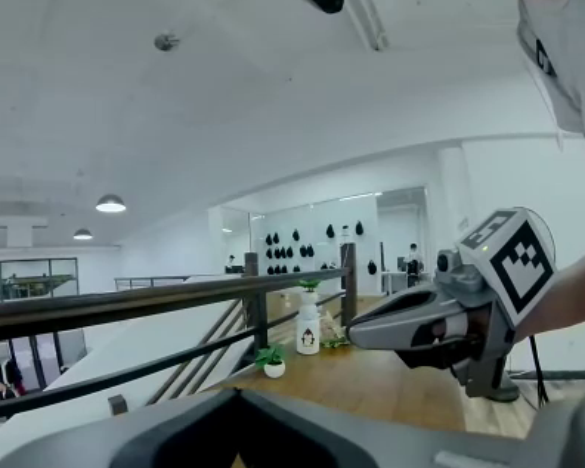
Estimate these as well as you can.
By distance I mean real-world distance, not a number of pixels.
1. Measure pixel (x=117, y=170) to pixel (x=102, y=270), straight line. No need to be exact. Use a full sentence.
The straight-line distance between pixel (x=117, y=170) and pixel (x=102, y=270) is 3.17 meters.
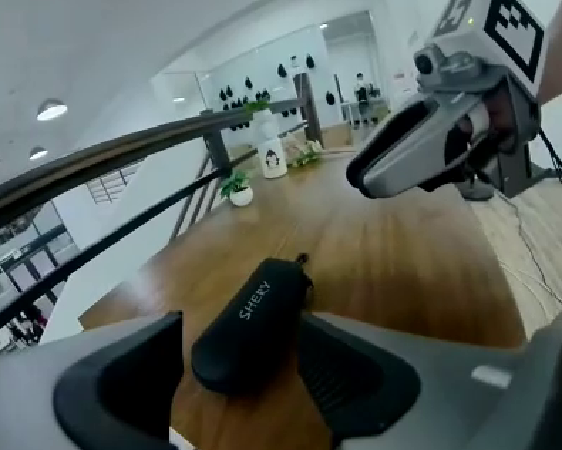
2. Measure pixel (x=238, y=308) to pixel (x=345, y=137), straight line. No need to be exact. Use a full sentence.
The straight-line distance between pixel (x=238, y=308) and pixel (x=345, y=137) is 3.84 meters.
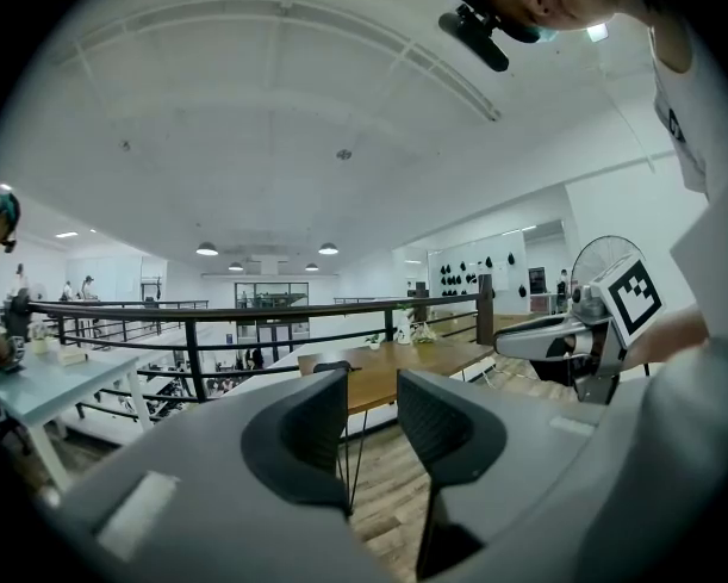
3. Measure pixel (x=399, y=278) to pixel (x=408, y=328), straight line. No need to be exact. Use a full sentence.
The straight-line distance between pixel (x=399, y=278) and pixel (x=408, y=328) is 3.22 meters.
